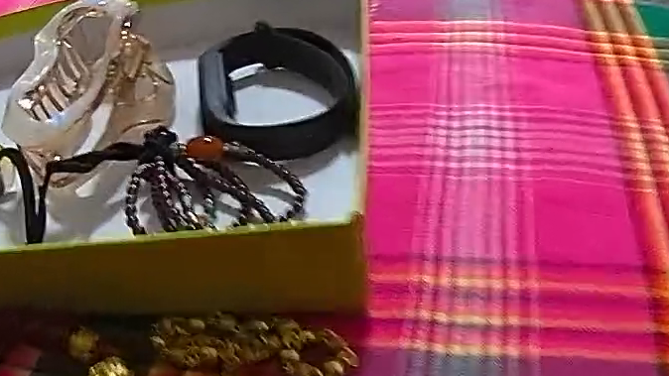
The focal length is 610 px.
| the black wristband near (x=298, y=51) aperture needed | 5.3 cm. |
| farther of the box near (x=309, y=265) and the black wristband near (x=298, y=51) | The black wristband. |
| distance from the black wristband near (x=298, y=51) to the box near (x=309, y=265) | 11.0 cm. |
